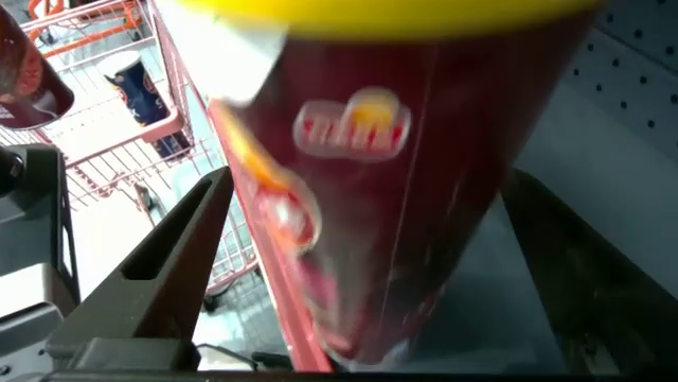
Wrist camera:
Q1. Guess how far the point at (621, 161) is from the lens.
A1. The camera is separated from the point at (621, 161) by 27.6 centimeters.

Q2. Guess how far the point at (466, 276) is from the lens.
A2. The camera is separated from the point at (466, 276) by 23.2 centimeters.

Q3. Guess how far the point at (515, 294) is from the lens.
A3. The camera is separated from the point at (515, 294) by 22.0 centimeters.

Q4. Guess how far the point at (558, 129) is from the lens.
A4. The camera is separated from the point at (558, 129) by 29.7 centimeters.

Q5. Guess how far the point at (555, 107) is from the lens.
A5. The camera is separated from the point at (555, 107) by 31.4 centimeters.

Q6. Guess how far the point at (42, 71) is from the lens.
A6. The camera is separated from the point at (42, 71) by 33.2 centimeters.

